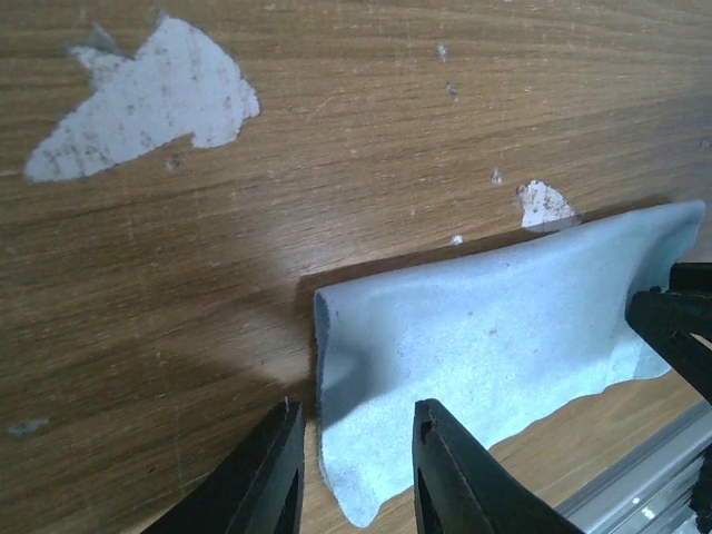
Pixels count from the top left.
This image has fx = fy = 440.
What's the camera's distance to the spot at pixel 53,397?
7.0 cm

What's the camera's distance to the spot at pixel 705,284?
14.5 cm

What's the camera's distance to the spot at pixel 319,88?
7.6 cm

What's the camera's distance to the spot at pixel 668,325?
13.9 cm

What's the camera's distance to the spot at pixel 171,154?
6.7 cm

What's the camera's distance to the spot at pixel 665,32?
11.7 cm

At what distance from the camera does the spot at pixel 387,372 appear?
10.3 cm

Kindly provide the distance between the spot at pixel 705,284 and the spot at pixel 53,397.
18.4 cm

